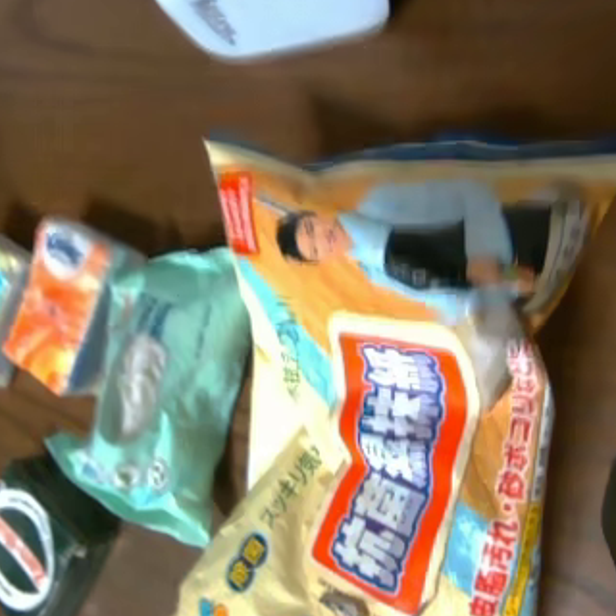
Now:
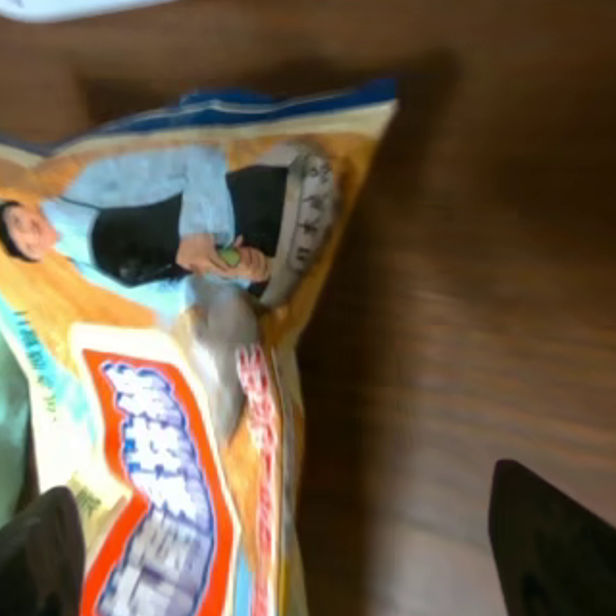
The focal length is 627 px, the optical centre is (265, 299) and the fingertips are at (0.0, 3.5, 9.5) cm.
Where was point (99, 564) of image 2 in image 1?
[330, 516]
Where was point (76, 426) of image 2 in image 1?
[314, 394]
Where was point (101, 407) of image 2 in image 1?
[346, 379]
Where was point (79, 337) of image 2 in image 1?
[340, 323]
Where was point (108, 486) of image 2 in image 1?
[335, 447]
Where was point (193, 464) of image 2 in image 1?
[429, 429]
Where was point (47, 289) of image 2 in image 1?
[317, 284]
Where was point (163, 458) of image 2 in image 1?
[397, 423]
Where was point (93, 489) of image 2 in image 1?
[317, 451]
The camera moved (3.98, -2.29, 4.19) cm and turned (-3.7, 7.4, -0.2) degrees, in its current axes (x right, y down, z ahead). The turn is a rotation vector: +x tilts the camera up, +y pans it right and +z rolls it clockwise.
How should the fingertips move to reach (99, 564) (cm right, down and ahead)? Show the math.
Same point in image 1: (330, 516)
Lens distortion: small
Without the rotation = (330, 516) rotated by (3.7, -7.4, 0.2) degrees = (248, 471)
Disparity in x = 248 − 99 = 149 px
Pixels from centre = 248 − 265 = -17 px
Depth = (focal length × move right − pixels from centre × move ahead) / disparity = (627 × 3.98 − (-17) × 4.19) / 149 = (2495.46 − (-71.23)) / 149 = 2566.69 / 149 = 17.2 cm
Right of the camera = (x − centre x) × depth / focal length = (99 − 265) × 17.2 / 627 = -4.6 cm
Down from the camera = (y − centre y) × depth / focal length = (564 − 299) × 17.2 / 627 = 7.3 cm
From the fingertips = (right, down, depth) − fingertips = (-4.6, 7.3, 17.2) − (0.0, 3.5, 9.5) = (-4.6, 3.8, 7.7) cm
Would the fingertips close on that exact spot? no
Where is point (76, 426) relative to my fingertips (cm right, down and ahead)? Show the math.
Same point in image 1: (314, 394)
Lens distortion: small
Without the rotation = (314, 394) rotated by (3.7, -7.4, 0.2) degrees = (233, 353)
Disparity in x = 233 − 76 = 157 px
Pixels from centre = 233 − 265 = -32 px
Depth = (focal length × move right − pixels from centre × move ahead) / disparity = (627 × 3.98 − (-32) × 4.19) / 157 = (2495.46 − (-134.08)) / 157 = 2629.54 / 157 = 16.7 cm
Right of the camera = (x − centre x) × depth / focal length = (76 − 265) × 16.7 / 627 = -5.0 cm
Down from the camera = (y − centre y) × depth / focal length = (426 − 299) × 16.7 / 627 = 3.4 cm
From the fingertips = (right, down, depth) − fingertips = (-5.0, 3.4, 16.7) − (0.0, 3.5, 9.5) = (-5.0, -0.1, 7.2) cm
Would the fingertips close on that exact spot? no
